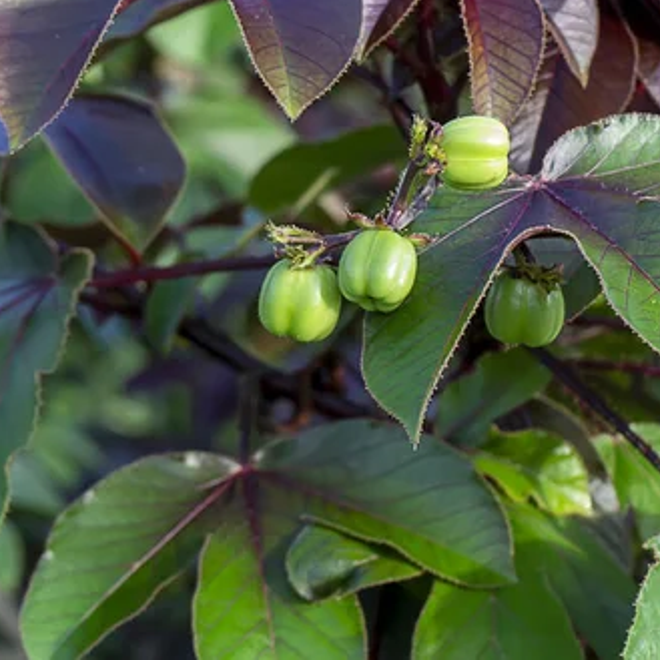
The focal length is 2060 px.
Can you tell if the point at [41, 35] is more than 50 centimetres away from the camera?
a. Yes
b. No
b
Say the depth of the green fruit near [378, 269].
a. 57.9 centimetres
b. 31.6 centimetres
b
Report the depth value at the palmate leaf near [640, 259].
a. 19.2 centimetres
b. 11.7 centimetres
c. 31.5 centimetres
c
Find the depth of the point at [23, 19].
a. 60.3 centimetres
b. 35.4 centimetres
b
How far do you reckon the green fruit near [378, 269] is from the palmate leaf near [640, 259]?
a. 7.2 centimetres
b. 4.0 centimetres
b
Q: distance between the point at [41, 35] and the point at [458, 237]?
a. 64.9 centimetres
b. 8.2 centimetres
c. 16.3 centimetres
d. 32.5 centimetres
b
From where this photo was taken, how far away is the point at [458, 237]?
a. 47.6 centimetres
b. 15.4 centimetres
c. 22.4 centimetres
d. 32.7 centimetres
d
